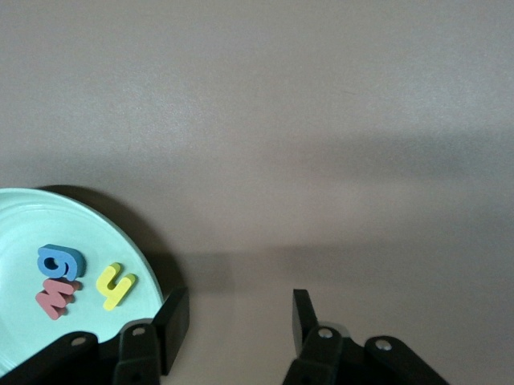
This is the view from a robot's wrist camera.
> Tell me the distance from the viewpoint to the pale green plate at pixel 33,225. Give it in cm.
24.1
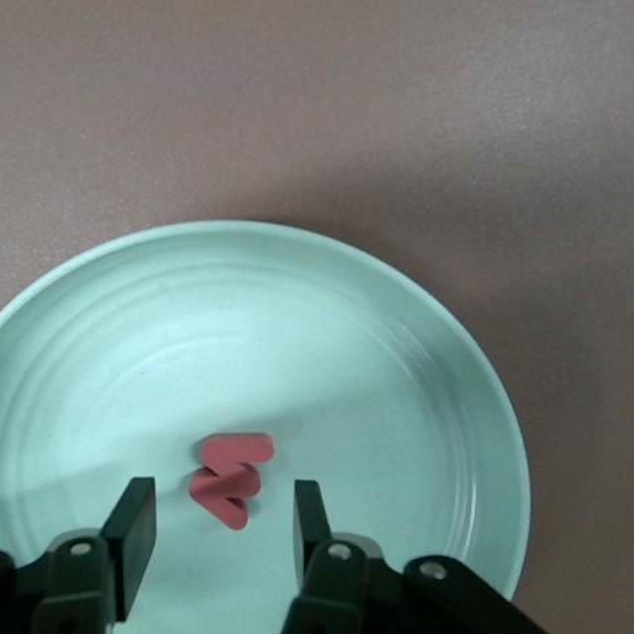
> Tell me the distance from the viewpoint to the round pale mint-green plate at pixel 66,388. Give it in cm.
18.6
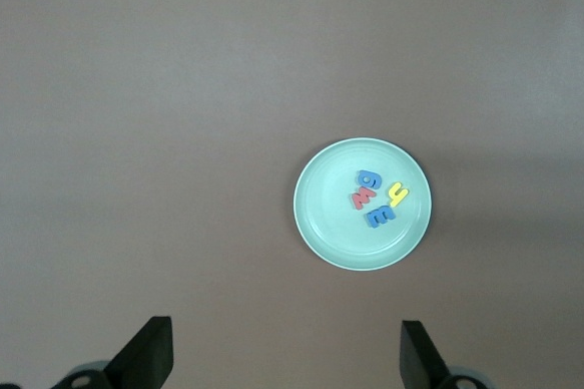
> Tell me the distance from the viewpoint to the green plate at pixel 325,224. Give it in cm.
60.1
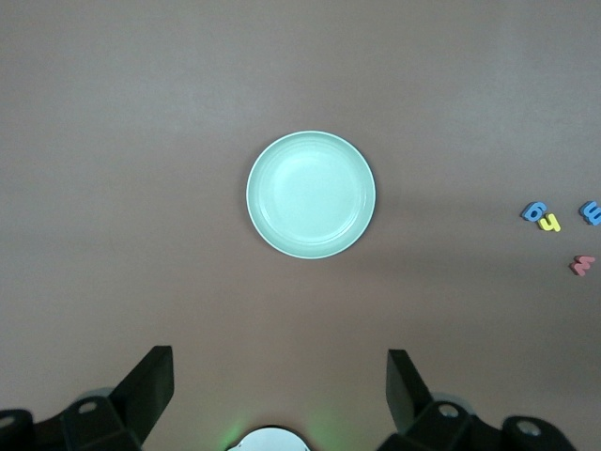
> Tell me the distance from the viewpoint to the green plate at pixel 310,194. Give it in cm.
58.5
